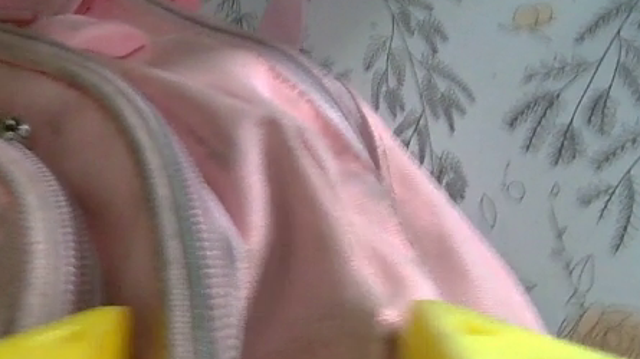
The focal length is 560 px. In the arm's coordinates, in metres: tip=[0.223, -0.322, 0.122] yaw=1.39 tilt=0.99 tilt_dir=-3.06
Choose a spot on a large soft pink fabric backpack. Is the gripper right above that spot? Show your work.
Large soft pink fabric backpack: pixel (226, 216)
Where the gripper would land: (268, 333)
Offset right in the image ≈ -0.005 m
Offset up in the image ≈ 0.019 m
Image right, in the arm's axes = (cos(yaw), sin(yaw)) = (cos(1.39), sin(1.39)) = (0.180, 0.984)
Image up, in the arm's axes = (-sin(yaw), cos(yaw)) = (-0.984, 0.180)
Move = offset right · image right + offset up · image up = -0.005 · (0.180, 0.984) + 0.019 · (-0.984, 0.180) = (-0.020, -0.002) m
Target = tip + move = (0.223, -0.322) + (-0.020, -0.002) = (0.203, -0.324) m
Distance to move = √((-0.020)² + (-0.002)²) = 0.02010 m
Lined up (within 0.02 m)? 0.02010 ≥ 0.02, so no
